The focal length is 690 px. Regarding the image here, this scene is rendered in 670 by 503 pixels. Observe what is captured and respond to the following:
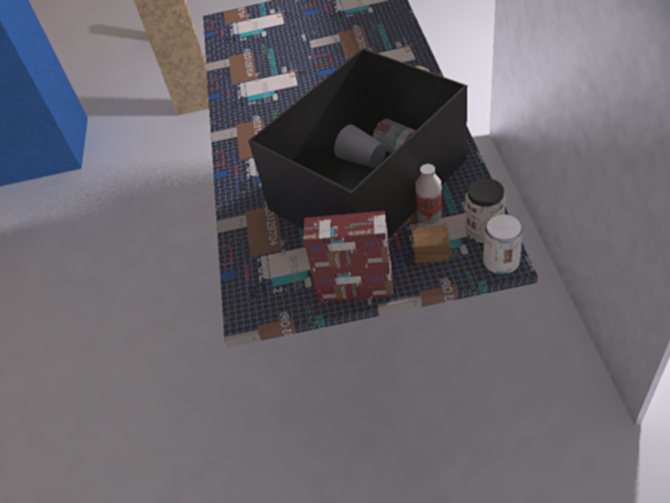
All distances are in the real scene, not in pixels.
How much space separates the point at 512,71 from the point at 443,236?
122.5 centimetres

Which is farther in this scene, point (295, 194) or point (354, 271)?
point (295, 194)

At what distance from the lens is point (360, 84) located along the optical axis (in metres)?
1.73

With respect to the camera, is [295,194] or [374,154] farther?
[374,154]

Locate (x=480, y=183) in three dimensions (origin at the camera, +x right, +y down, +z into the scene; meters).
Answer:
(0.305, -0.144, 1.461)

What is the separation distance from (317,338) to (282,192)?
3.090 ft

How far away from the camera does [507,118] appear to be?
2642mm

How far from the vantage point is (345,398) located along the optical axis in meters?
2.23

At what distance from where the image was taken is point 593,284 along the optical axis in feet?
7.00

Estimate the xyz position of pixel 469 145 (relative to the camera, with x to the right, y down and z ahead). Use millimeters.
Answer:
(334, -264, 1730)

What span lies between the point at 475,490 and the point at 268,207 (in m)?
1.02

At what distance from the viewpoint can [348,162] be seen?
1.75 m

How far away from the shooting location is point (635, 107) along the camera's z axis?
163.3cm

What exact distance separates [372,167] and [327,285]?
39.0 centimetres

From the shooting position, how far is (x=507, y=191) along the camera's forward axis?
273.0cm

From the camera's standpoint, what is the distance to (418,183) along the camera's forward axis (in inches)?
59.42

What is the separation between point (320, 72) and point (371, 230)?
2.832ft

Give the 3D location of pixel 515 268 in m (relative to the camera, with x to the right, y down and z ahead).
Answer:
(0.378, 0.037, 1.457)

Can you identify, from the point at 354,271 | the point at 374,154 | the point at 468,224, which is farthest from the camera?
the point at 374,154

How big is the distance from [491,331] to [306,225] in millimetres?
1178

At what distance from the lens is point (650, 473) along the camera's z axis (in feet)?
6.42

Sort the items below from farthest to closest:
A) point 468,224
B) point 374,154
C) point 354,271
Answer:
point 374,154 > point 468,224 > point 354,271
